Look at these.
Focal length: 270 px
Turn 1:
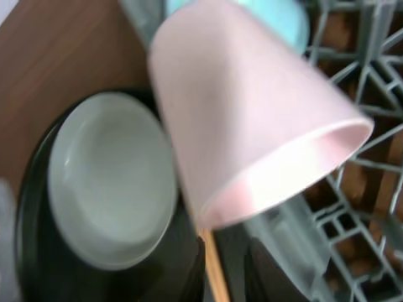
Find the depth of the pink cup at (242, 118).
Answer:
The pink cup at (242, 118) sits about 9.9 cm away.
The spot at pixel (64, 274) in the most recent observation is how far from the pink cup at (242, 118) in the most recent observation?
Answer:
Around 37.2 cm, point to point.
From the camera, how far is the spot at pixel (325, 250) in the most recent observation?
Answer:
Depth: 18.3 cm.
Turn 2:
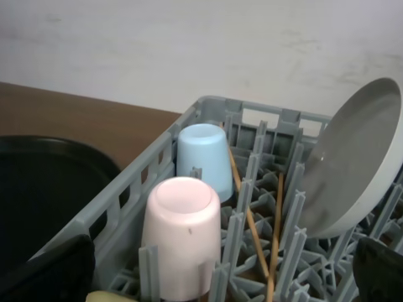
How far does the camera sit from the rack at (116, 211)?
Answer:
Roughly 24.6 cm.
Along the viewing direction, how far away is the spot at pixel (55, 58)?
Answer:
Somewhere near 68.4 cm.
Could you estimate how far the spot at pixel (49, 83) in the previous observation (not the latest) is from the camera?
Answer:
Depth: 39.9 cm.
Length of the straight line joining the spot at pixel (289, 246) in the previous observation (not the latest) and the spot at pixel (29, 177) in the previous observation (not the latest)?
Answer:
Looks like 36.3 cm.
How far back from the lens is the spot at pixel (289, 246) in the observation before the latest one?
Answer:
The camera is 15.4 cm from the spot at pixel (289, 246) in the observation before the latest one.
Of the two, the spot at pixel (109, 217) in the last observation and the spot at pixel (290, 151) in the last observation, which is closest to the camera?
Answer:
The spot at pixel (109, 217) in the last observation sits closer.
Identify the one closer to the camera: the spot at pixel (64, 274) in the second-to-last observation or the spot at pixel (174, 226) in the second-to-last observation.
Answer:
The spot at pixel (174, 226) in the second-to-last observation, it seems.
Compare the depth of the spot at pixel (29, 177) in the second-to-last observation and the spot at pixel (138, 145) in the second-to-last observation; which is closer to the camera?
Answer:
It's the spot at pixel (138, 145) in the second-to-last observation.
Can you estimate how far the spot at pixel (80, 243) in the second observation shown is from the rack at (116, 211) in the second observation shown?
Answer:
Close to 16.2 cm.
